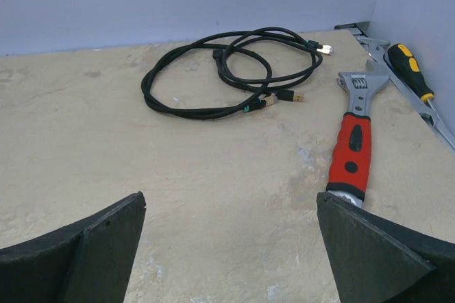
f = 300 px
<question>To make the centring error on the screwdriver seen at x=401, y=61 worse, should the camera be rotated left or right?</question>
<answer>left</answer>
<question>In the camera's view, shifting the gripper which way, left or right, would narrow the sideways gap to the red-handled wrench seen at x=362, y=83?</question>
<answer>right</answer>
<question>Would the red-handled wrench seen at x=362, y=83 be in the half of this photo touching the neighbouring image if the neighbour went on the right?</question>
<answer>yes</answer>
